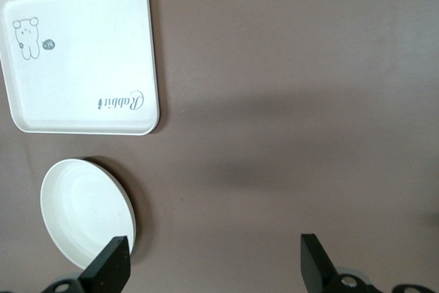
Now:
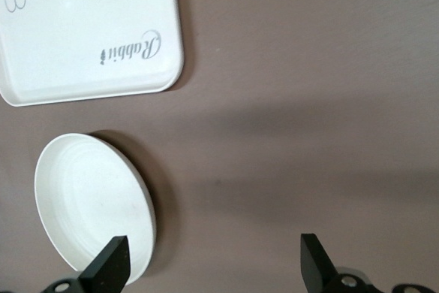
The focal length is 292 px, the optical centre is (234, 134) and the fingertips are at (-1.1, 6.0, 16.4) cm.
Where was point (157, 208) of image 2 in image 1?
[138, 215]
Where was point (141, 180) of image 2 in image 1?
[125, 194]
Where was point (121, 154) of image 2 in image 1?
[111, 176]
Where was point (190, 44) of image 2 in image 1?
[164, 104]
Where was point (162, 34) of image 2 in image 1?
[145, 94]
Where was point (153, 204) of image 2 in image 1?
[134, 212]
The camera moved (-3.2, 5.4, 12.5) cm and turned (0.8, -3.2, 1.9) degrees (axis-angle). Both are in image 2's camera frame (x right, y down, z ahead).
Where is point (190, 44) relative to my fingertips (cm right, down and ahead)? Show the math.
In image 1: (164, 104)
Lens distortion: small
With the camera's turn undone = (164, 104) rotated by (-0.8, 3.2, -1.9) degrees = (180, 110)
Disparity in y = 110 - 44 = 66 px
Pixels from centre = 110 - 134 = -24 px
Depth = (focal length * move down - pixels from centre * move ahead) / disparity = (292 * 5.4 - (-24) * 12.5) / 66 = (1576.8 - (-300)) / 66 = 1876.8 / 66 = 28.4 cm
Right of the camera = (x - centre x) * depth / focal length = (190 - 234) * 28.4 / 292 = -4.3 cm
Down from the camera = (y - centre y) * depth / focal length = (44 - 134) * 28.4 / 292 = -8.8 cm
Offset = (right, down, depth) - fingertips = (-4.3, -8.8, 28.4) - (-1.1, 6.0, 16.4) = (-3.2, -14.8, 12.0) cm
Between the fingers? no
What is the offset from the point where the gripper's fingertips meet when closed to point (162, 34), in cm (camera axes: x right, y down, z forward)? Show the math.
In image 1: (145, 94)
Lens distortion: small
With the camera's turn undone = (145, 94) rotated by (-0.8, 3.2, -1.9) degrees = (161, 101)
Disparity in y = 101 - 34 = 67 px
Pixels from centre = 101 - 134 = -33 px
Depth = (focal length * move down - pixels from centre * move ahead) / disparity = (292 * 5.4 - (-33) * 12.5) / 67 = (1576.8 - (-412.5)) / 67 = 1989.3 / 67 = 29.7 cm
Right of the camera = (x - centre x) * depth / focal length = (162 - 234) * 29.7 / 292 = -7.3 cm
Down from the camera = (y - centre y) * depth / focal length = (34 - 134) * 29.7 / 292 = -10.2 cm
Offset = (right, down, depth) - fingertips = (-7.3, -10.2, 29.7) - (-1.1, 6.0, 16.4) = (-6.2, -16.2, 13.3) cm
Between the fingers? no
